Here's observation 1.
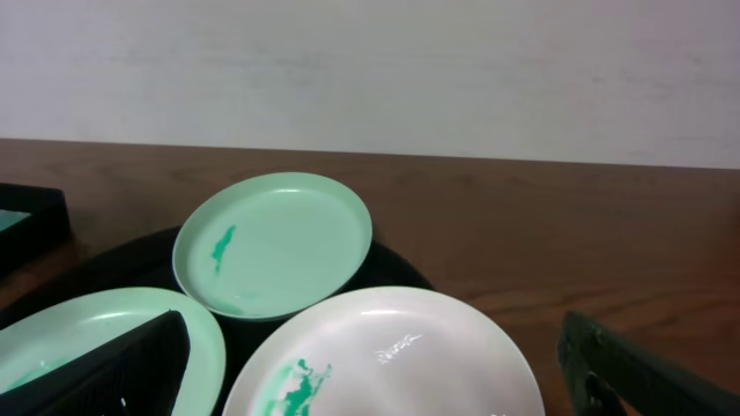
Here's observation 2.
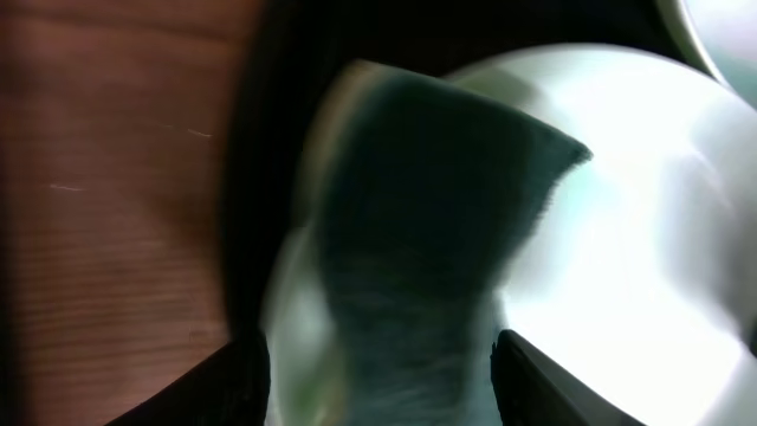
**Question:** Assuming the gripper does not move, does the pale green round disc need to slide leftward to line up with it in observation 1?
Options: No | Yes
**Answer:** No

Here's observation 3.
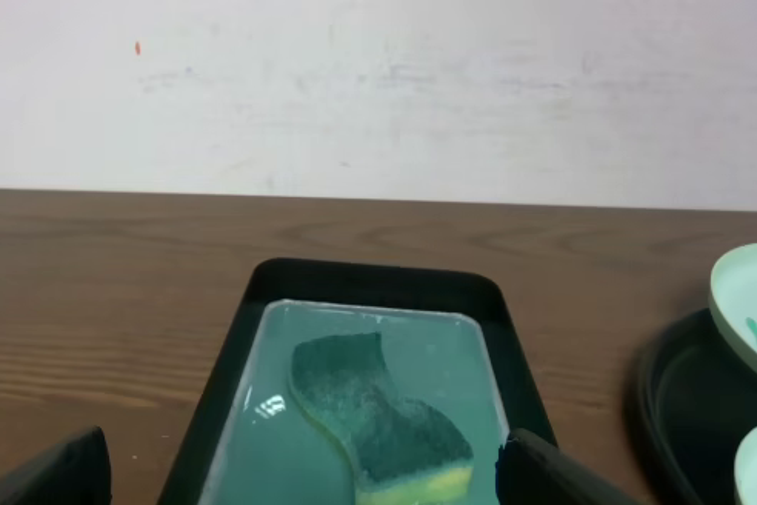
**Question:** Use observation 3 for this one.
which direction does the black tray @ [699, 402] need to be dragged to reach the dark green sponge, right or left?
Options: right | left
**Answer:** left

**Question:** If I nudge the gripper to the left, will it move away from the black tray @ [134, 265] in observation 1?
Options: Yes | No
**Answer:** No

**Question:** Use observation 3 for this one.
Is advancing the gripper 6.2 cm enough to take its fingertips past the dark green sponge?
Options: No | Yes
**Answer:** No

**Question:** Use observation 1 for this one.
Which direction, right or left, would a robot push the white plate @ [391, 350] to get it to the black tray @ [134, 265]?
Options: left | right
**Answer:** left

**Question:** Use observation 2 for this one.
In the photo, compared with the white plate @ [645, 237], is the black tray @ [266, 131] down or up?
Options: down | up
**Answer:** up

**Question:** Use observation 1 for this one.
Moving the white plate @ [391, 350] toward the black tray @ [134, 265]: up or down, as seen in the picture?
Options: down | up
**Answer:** up

